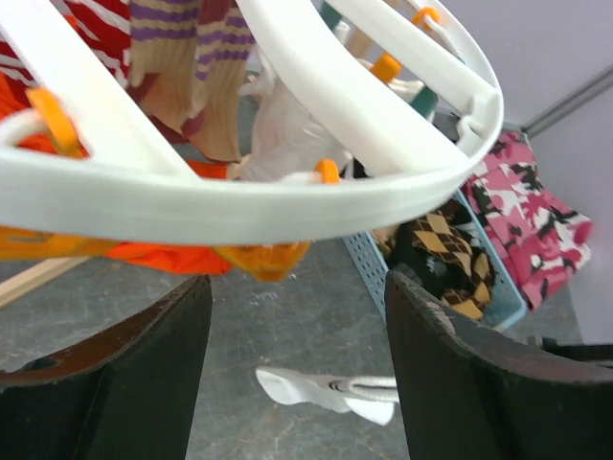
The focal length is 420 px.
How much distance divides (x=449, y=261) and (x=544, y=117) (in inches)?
21.53

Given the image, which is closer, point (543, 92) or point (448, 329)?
point (448, 329)

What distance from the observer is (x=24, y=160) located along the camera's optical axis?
62mm

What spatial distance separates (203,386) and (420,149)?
1.624 feet

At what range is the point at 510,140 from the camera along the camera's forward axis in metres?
0.881

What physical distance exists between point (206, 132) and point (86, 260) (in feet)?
0.756

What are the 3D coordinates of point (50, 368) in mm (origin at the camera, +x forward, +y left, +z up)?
(70, 44, -24)

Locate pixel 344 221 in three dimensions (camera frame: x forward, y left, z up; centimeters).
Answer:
(9.4, -0.9, 0.2)

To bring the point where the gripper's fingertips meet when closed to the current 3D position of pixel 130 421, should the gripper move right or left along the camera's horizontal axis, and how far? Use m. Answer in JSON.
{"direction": "left", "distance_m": 0.030}

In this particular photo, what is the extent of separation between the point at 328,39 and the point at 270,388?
0.417 m

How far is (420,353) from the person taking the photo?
0.103 m

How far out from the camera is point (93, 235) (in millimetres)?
72

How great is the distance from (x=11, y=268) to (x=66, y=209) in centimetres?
53.1

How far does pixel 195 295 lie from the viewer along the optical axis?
0.124m

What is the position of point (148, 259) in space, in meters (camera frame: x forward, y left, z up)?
(0.537, 0.206, -0.038)

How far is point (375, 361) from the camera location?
0.625 m

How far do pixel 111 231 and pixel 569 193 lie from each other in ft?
3.352

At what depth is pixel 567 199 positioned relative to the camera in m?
0.898

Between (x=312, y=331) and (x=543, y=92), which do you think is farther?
(x=543, y=92)

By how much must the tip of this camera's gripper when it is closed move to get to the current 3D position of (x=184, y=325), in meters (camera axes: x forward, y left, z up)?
(-0.038, 0.030, -0.007)

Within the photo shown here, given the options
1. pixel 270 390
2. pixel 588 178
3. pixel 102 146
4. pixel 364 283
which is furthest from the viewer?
pixel 588 178

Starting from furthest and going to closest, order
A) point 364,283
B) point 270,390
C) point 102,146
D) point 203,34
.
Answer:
point 364,283, point 270,390, point 203,34, point 102,146

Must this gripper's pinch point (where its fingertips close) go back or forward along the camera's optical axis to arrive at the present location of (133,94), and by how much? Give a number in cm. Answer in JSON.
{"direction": "forward", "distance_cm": 29.8}

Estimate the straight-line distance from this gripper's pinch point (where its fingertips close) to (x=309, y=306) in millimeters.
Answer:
478

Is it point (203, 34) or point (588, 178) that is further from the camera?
point (588, 178)

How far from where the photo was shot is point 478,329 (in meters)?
0.093

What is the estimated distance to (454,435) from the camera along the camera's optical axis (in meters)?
0.081
